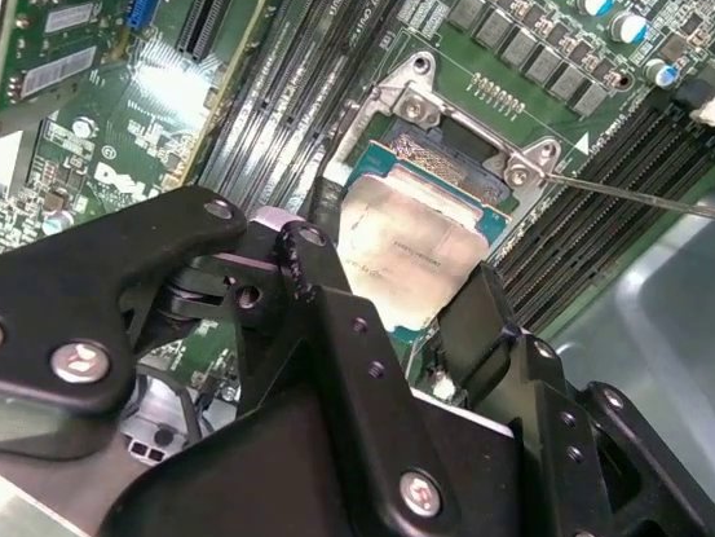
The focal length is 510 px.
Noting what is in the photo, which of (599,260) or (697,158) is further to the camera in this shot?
(599,260)

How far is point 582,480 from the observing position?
81 mm

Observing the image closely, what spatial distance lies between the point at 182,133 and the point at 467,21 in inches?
4.19

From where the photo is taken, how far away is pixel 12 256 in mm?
72

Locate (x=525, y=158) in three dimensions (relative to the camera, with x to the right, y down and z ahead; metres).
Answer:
(0.061, -0.040, 0.184)

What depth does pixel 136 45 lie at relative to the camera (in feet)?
0.57

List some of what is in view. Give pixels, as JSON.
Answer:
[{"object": "thin metal lever rod", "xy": [640, 197]}]

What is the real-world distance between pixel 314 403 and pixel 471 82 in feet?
0.44

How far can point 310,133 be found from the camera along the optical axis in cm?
18.6

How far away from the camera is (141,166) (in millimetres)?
197

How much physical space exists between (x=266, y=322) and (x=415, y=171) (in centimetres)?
5.8

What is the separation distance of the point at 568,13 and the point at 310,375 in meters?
0.15

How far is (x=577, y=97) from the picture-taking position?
6.74 inches

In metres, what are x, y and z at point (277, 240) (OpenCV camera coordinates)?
(-0.019, -0.007, 0.119)

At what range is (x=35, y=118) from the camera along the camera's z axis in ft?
0.47

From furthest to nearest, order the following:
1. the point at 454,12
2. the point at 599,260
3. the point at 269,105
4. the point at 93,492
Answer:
the point at 599,260 → the point at 269,105 → the point at 454,12 → the point at 93,492

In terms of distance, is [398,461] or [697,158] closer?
[398,461]

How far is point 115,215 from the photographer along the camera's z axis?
92mm
